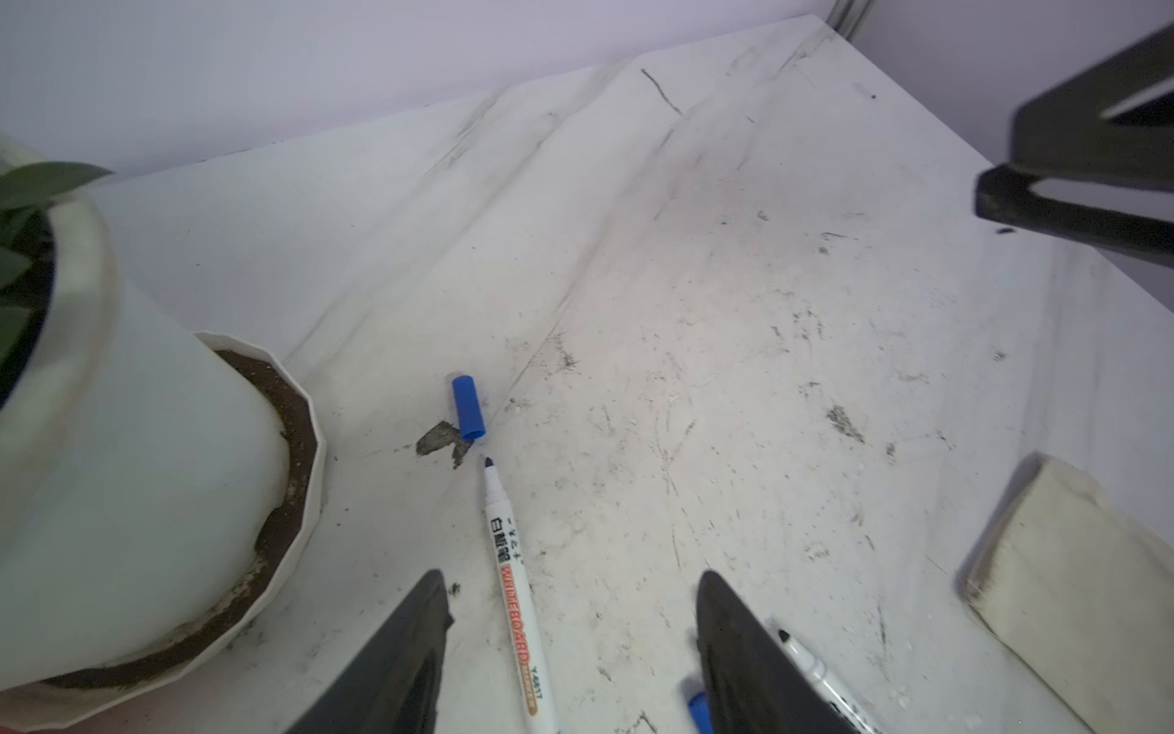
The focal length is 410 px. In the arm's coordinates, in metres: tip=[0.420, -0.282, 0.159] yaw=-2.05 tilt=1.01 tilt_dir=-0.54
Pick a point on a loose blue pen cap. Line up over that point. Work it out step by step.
Loose blue pen cap: at (468, 415)
Going straight down, the gripper lands at: (555, 610)
Offset right in the picture ~ -0.052 m
Offset up in the picture ~ 0.091 m
Picture right, in the arm's axes = (cos(yaw), sin(yaw)) = (cos(-2.05), sin(-2.05)) = (-0.461, -0.887)
Picture up, in the arm's axes = (-sin(yaw), cos(yaw)) = (0.887, -0.461)
Move = offset right * picture right + offset up * picture up = -0.052 * (-0.461, -0.887) + 0.091 * (0.887, -0.461) = (0.105, 0.004) m
Target = tip + move = (0.420, -0.282) + (0.105, 0.004) = (0.525, -0.278) m
Length of the move = sqrt(0.105**2 + 0.004**2) = 0.105 m
Lined up before moving (within 0.02 m)? 0.105 >= 0.02, so no
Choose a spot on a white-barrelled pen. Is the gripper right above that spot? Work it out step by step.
White-barrelled pen: at (511, 583)
Going straight down, the gripper lands at: (555, 610)
Offset right in the picture ~ -0.023 m
Offset up in the picture ~ 0.011 m
Picture right, in the arm's axes = (cos(yaw), sin(yaw)) = (cos(-2.05), sin(-2.05)) = (-0.461, -0.887)
Picture up, in the arm's axes = (-sin(yaw), cos(yaw)) = (0.887, -0.461)
Move = offset right * picture right + offset up * picture up = -0.023 * (-0.461, -0.887) + 0.011 * (0.887, -0.461) = (0.020, 0.015) m
Target = tip + move = (0.420, -0.282) + (0.020, 0.015) = (0.440, -0.267) m
Length of the move = sqrt(0.020**2 + 0.015**2) = 0.025 m
Lined up (within 0.02 m)? 0.025 >= 0.02, so no
